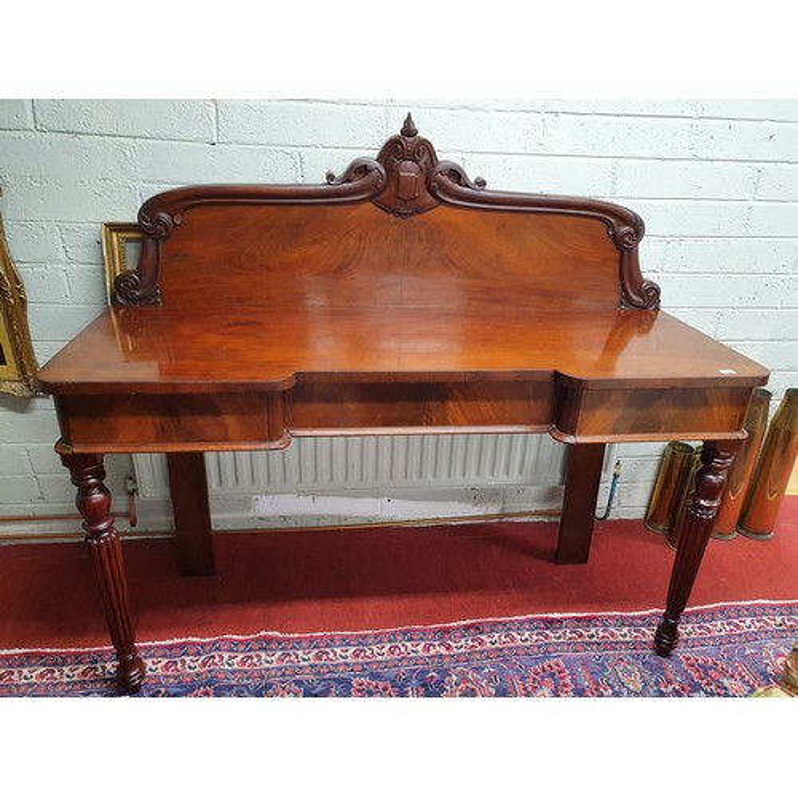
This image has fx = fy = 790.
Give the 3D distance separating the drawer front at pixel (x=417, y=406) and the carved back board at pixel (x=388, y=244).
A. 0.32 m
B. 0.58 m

B.

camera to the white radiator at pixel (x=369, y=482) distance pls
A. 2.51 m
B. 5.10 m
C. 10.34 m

A.

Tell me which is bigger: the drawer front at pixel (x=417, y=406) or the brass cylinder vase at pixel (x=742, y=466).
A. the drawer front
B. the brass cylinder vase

A.

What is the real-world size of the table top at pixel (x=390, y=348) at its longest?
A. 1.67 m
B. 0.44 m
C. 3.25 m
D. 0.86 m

A.

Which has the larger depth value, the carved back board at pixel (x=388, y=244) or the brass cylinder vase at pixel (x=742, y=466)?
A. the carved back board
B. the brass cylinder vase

B.

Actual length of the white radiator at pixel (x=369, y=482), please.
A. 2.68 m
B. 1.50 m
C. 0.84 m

B.

